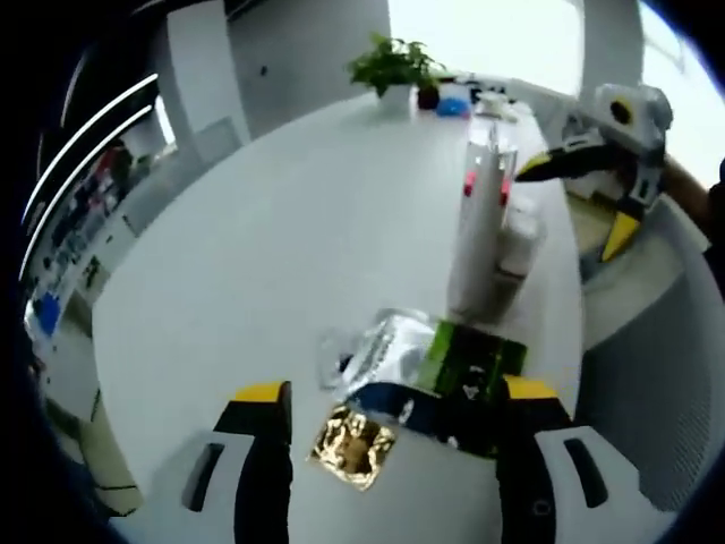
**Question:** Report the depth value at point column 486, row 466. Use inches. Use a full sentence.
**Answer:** The estimated depth of point column 486, row 466 from the camera is 5.7 in.

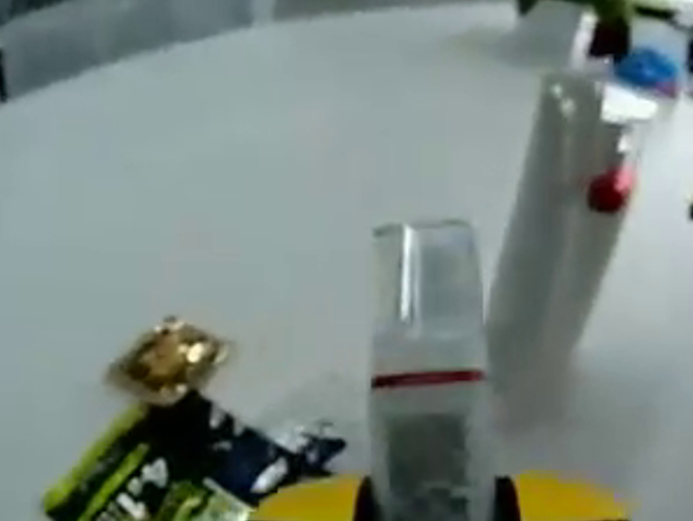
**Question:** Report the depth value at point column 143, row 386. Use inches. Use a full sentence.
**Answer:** The estimated depth of point column 143, row 386 from the camera is 10.7 in.

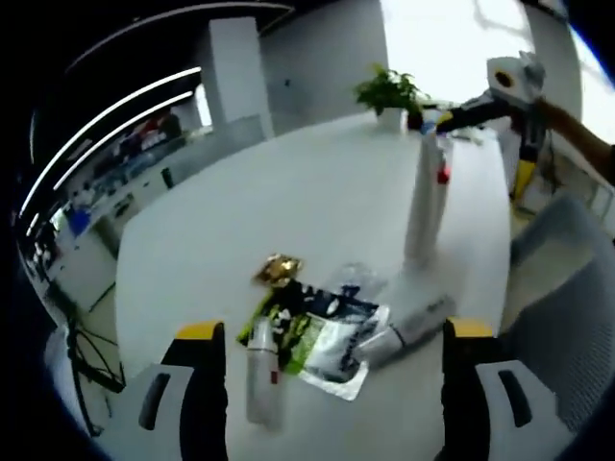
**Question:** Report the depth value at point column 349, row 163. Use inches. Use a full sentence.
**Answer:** The estimated depth of point column 349, row 163 from the camera is 23.1 in.

